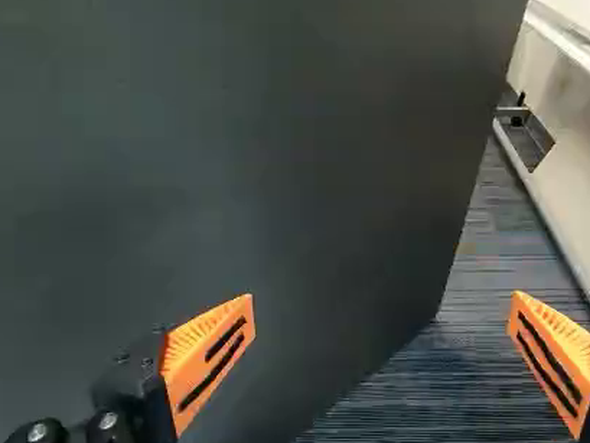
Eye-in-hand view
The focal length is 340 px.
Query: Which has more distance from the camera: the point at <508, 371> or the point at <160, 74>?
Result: The more distant is the point at <508, 371>.
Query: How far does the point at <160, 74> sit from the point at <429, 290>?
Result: Close to 32.2 inches.
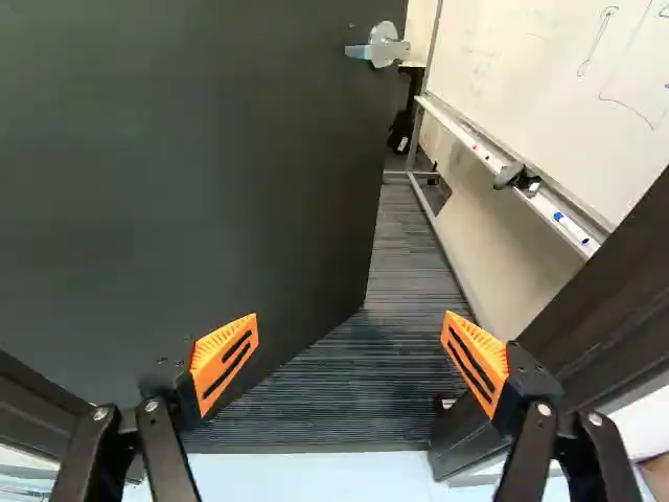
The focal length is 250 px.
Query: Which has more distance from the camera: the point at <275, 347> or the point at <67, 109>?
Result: The more distant is the point at <275, 347>.
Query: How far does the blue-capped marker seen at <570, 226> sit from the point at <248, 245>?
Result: Close to 31.8 inches.
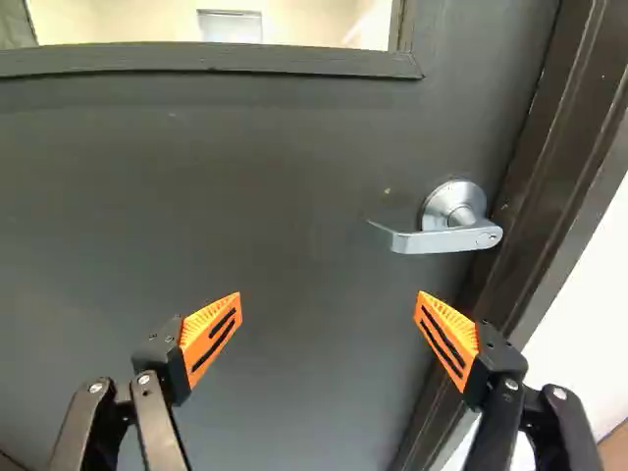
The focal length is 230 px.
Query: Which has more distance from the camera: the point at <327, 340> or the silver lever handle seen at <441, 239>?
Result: The more distant is the point at <327, 340>.
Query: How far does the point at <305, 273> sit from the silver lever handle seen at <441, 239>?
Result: Close to 6.7 inches.
